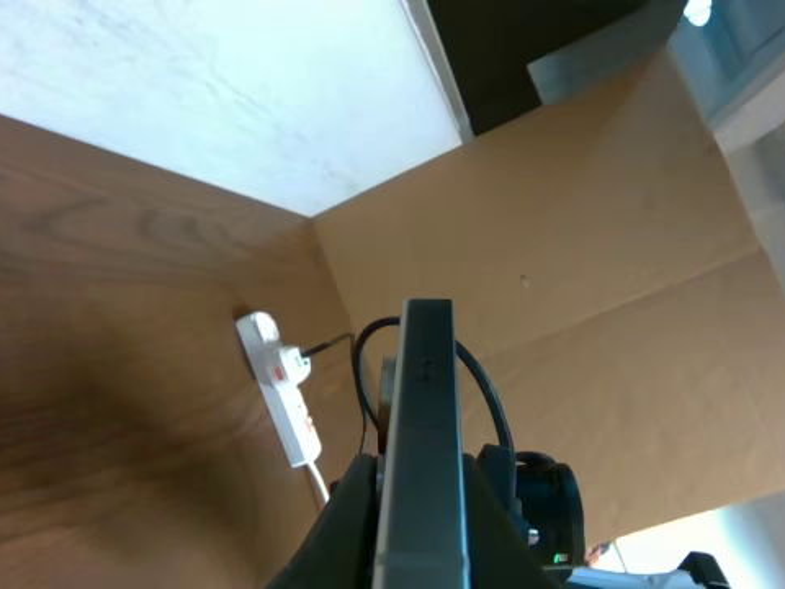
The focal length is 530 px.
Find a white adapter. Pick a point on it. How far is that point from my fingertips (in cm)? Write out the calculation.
Where the fingertips would meet: pixel (414, 483), depth: about 9.5 cm
White adapter: pixel (278, 362), depth: about 67.1 cm
Forward = object depth - fingertip depth = 67.1 - 9.5 = 57.6 cm
Right of the fingertips: about -17.8 cm
Down from the fingertips: about 5.1 cm
Total distance = sqrt(forward^2 + right^2 + down^2) = sqrt(57.6^2 + (-17.8)^2 + 5.1^2) = 60.5 cm
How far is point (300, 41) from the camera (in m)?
0.52
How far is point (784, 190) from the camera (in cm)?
278.9
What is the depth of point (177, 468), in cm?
49.9
